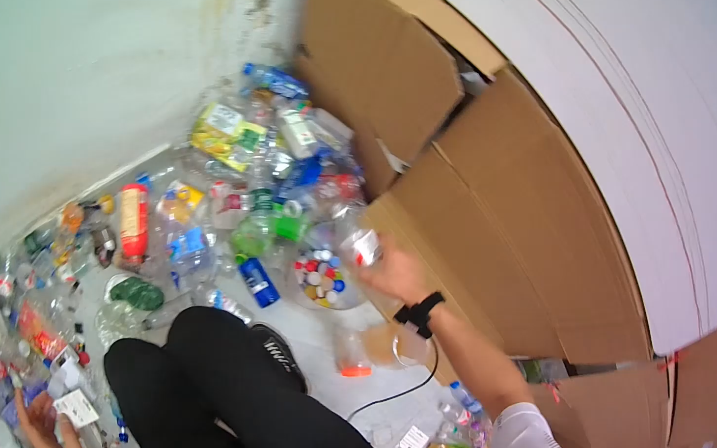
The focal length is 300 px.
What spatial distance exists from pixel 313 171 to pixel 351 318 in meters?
0.457

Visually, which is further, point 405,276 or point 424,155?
point 424,155

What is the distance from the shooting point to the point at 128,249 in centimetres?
62.8

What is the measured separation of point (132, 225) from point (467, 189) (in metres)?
0.837

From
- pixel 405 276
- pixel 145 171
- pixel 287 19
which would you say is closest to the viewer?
pixel 405 276

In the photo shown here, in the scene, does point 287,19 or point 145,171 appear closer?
point 287,19

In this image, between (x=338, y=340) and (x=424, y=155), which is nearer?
(x=424, y=155)

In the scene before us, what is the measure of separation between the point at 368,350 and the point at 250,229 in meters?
0.508

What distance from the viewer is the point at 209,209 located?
2.557 feet

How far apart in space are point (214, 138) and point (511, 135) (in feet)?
2.324

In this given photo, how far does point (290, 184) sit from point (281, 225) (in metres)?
0.116

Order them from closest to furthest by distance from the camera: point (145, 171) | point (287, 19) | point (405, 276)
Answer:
point (405, 276)
point (287, 19)
point (145, 171)

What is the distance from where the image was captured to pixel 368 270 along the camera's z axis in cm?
52.6

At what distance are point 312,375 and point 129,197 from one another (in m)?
0.731

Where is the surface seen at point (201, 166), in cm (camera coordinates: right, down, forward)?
(-44.1, -16.0, 75.5)

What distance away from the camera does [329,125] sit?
81.4 cm

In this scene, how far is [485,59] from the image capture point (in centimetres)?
40.4

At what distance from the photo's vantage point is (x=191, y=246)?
2.140 feet

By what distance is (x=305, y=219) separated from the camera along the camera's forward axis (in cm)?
75.8

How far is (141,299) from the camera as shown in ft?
2.075

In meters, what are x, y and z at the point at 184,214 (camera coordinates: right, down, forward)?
(-0.460, -0.021, 0.701)

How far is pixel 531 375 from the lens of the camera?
988 mm

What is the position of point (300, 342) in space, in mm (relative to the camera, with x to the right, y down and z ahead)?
(-167, 349, 830)
